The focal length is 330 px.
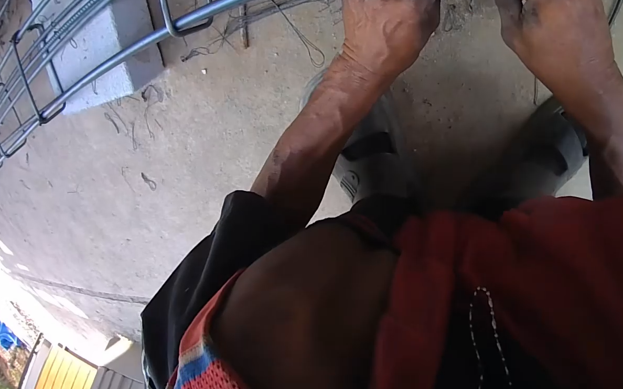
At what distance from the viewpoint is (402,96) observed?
375 millimetres

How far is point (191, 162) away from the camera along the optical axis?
1.670 feet

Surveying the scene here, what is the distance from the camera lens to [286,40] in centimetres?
35.5

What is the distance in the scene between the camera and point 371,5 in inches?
7.46

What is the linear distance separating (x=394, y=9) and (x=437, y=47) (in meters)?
0.175

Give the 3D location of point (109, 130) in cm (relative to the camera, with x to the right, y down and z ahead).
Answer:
(-37.0, -10.1, 49.3)

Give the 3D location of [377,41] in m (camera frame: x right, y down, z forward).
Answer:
(0.044, -0.111, 0.213)

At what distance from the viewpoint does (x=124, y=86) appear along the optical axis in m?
0.343

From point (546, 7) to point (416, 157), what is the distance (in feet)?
1.018

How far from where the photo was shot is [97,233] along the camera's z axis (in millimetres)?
734

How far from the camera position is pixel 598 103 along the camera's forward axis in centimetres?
13.4

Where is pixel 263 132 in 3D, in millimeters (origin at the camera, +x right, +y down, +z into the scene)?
(-68, -85, 446)

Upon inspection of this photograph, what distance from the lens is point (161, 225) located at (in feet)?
2.073

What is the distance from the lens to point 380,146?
37.5 centimetres
